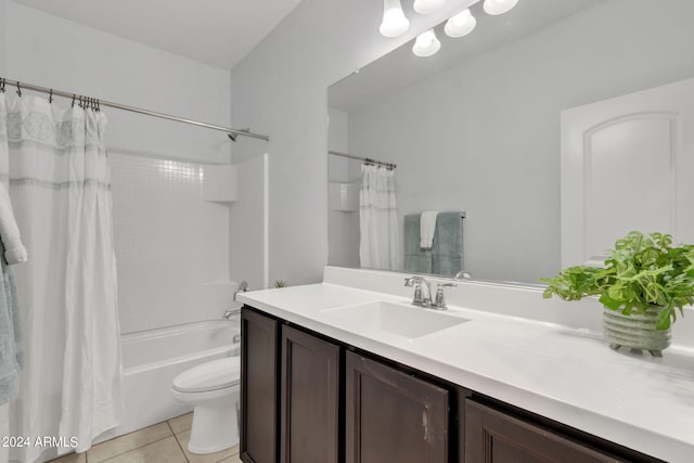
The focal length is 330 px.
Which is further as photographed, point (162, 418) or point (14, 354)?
point (162, 418)

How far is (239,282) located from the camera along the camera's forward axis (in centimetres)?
274

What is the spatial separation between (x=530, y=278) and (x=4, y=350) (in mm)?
1987

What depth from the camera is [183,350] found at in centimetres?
251

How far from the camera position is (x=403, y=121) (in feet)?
4.78

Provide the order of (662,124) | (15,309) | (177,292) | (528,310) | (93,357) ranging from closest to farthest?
(662,124) → (528,310) → (15,309) → (93,357) → (177,292)

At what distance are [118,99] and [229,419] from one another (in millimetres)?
2331

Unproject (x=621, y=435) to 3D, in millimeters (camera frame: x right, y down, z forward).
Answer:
(395, 293, 467)

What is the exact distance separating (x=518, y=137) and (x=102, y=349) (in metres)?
2.28

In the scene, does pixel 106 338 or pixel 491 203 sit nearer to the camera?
pixel 491 203

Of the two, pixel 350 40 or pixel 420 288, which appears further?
pixel 350 40

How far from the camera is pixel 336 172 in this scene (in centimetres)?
179

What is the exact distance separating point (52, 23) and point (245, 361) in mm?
2530

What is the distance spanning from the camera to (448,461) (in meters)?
0.67

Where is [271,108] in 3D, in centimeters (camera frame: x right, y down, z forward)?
(-54, -87, 232)

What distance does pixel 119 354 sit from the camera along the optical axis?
6.08 ft

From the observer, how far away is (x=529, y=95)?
1.07 m

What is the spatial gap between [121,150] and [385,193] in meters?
2.09

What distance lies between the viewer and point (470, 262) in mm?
1228

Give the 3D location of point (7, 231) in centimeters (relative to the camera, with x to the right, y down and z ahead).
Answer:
(-139, 0, 133)

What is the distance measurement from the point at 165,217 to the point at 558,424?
9.12 ft

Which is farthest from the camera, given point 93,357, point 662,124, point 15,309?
point 93,357

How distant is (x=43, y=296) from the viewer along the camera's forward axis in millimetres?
1688
